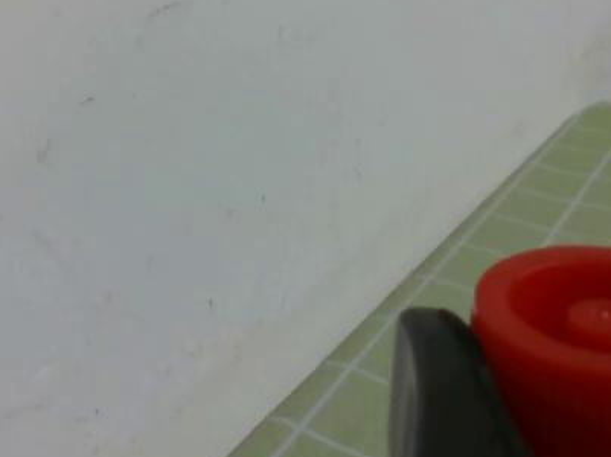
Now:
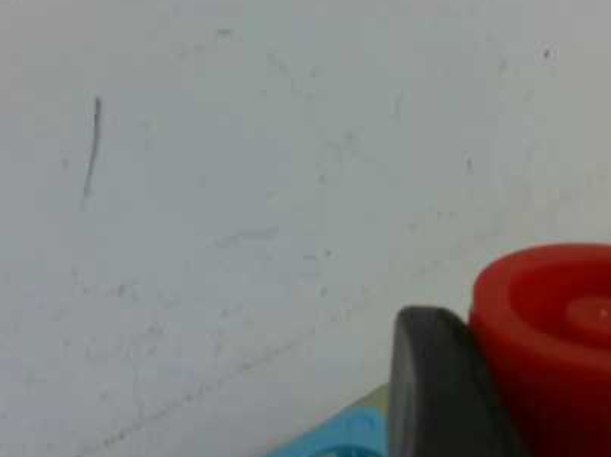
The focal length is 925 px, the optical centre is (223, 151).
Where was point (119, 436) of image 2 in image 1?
out of view
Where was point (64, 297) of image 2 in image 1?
out of view
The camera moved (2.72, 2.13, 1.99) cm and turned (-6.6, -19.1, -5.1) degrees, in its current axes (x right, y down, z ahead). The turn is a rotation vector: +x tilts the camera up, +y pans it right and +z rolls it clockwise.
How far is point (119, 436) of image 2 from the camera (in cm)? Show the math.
Same point in image 1: out of view, so can't triangulate
Estimated depth ≈ 31.7 cm
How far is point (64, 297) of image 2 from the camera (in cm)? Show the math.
Same point in image 1: out of view, so can't triangulate
Estimated depth ≈ 28.5 cm
